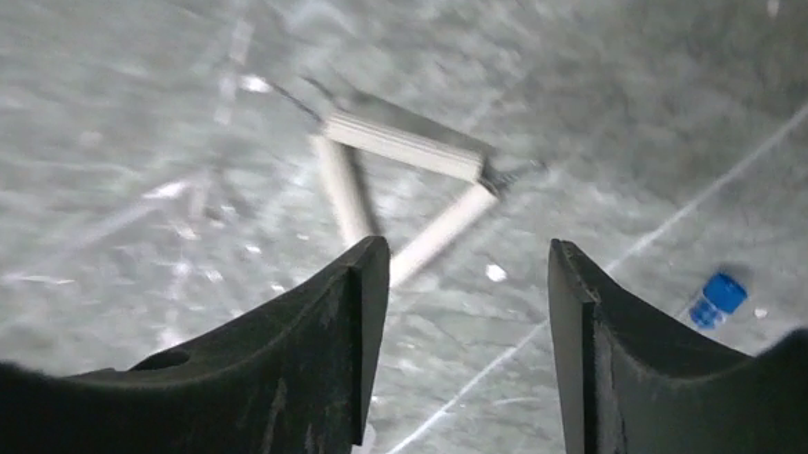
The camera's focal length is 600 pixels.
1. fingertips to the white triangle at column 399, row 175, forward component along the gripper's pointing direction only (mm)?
61 mm
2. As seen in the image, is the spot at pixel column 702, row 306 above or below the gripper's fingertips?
below
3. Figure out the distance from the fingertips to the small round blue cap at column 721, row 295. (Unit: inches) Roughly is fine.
4 in
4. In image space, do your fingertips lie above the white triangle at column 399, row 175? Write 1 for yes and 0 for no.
0
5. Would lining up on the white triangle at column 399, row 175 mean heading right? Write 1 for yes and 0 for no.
0
